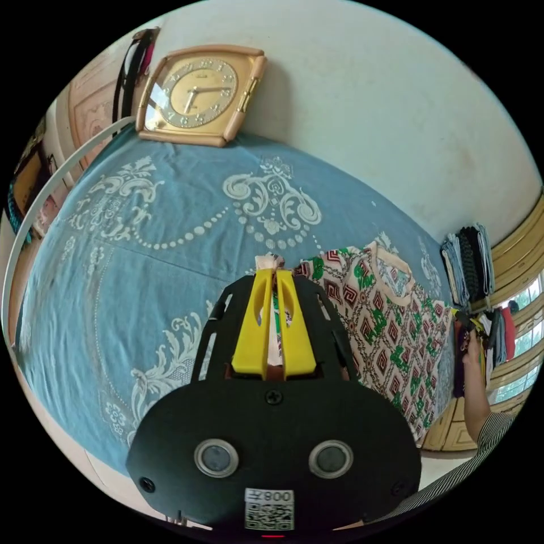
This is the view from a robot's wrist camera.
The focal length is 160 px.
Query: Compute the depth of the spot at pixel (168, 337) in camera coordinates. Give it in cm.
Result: 16.7 cm, roughly.
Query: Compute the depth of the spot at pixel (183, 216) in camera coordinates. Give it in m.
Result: Somewhere near 0.233 m.
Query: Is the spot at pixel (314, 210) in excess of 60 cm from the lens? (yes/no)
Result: No
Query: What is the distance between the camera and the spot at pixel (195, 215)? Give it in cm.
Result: I'd estimate 24.2 cm.
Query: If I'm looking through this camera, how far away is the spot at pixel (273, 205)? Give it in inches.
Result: Estimated at 11.8 in.
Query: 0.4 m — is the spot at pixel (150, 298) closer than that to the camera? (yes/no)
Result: Yes
